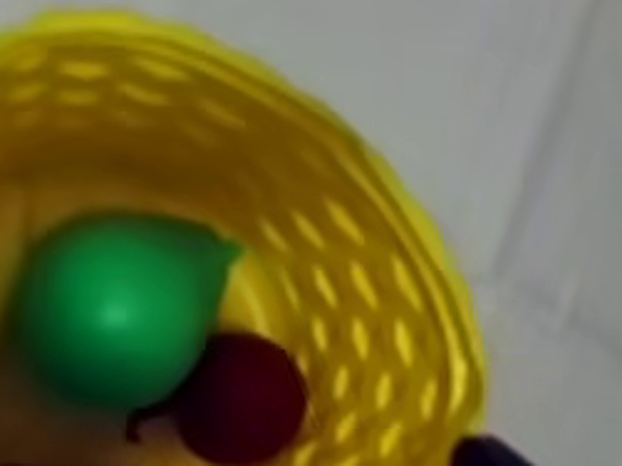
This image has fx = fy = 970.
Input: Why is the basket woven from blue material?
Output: The basket is actually yellow, not blue.
Input: In this picture, how far from the camera is the basket seen at x=75, y=40? Tell me briefly.
Output: The camera is 23.4 cm from the basket seen at x=75, y=40.
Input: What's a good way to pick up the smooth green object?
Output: Grip gently around its rounded sides
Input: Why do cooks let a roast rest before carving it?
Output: So it keeps more of its juices
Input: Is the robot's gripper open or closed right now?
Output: Can't tell from this view
Input: Jaw opening for the thing seen at x=115, y=303? Tell me briefly.
Output: Around 5.9 cm, I'd say.
